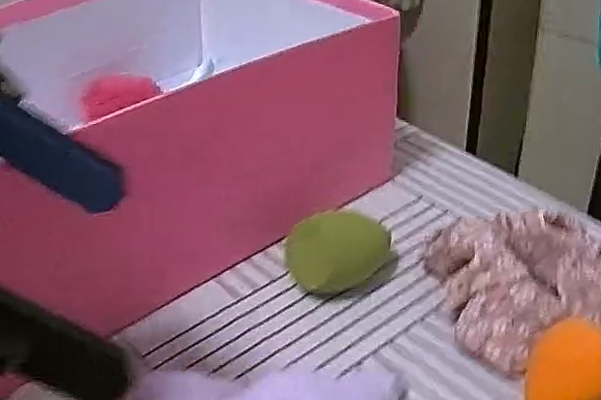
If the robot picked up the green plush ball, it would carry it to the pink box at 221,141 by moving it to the left in the frame.
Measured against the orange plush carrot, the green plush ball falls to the left in the image.
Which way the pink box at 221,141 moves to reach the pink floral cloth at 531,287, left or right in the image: right.
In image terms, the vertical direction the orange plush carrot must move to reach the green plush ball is up.
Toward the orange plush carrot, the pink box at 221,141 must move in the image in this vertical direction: down.
